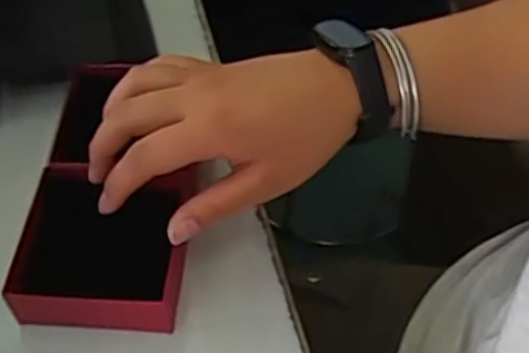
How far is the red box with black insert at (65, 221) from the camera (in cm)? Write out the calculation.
Edge pixels: (129, 65), (85, 327)
Physical size ≈ 16.0 cm
Size in the image = √((129 - 85)² + (327 - 65)²) = 266 px
Focal length ≈ 720 px
Depth = focal length · physical size / size in the image = 720 · 16.0 / 266 = 43.3 cm
